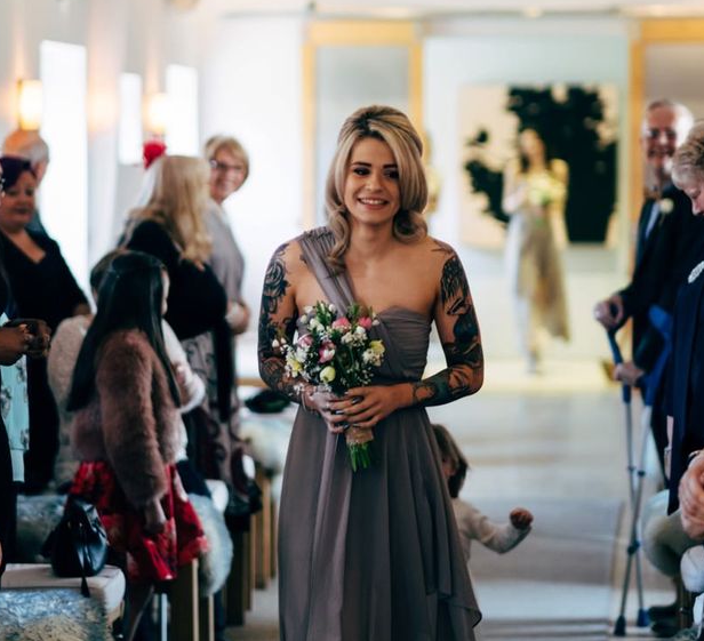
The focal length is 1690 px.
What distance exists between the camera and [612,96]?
18.2 meters

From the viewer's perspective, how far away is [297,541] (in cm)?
437

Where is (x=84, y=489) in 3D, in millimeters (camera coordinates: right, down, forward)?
(-868, 548, 5453)

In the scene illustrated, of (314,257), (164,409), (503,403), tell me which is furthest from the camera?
(503,403)

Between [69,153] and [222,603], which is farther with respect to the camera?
[69,153]

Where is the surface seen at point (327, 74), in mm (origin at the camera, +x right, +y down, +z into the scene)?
(-268, -2676, 18407)

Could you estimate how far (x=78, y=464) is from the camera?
20.4 feet

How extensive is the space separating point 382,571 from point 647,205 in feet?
11.7

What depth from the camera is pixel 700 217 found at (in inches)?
263

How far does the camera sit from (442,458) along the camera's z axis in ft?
18.0

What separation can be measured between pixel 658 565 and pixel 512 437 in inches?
289

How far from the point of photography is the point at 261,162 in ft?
61.2

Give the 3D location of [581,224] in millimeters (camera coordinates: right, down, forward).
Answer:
(2481, -1039, 18268)

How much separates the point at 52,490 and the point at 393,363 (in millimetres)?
2300

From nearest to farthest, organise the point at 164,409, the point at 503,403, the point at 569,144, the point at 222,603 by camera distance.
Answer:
the point at 164,409 < the point at 222,603 < the point at 503,403 < the point at 569,144

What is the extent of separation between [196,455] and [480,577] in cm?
199

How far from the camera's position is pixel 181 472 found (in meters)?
6.10

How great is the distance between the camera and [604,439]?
12.9 meters

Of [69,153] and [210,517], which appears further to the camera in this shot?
[69,153]

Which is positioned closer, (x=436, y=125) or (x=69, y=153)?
(x=69, y=153)

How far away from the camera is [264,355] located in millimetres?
4495

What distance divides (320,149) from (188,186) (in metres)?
11.7

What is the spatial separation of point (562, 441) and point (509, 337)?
19.4ft
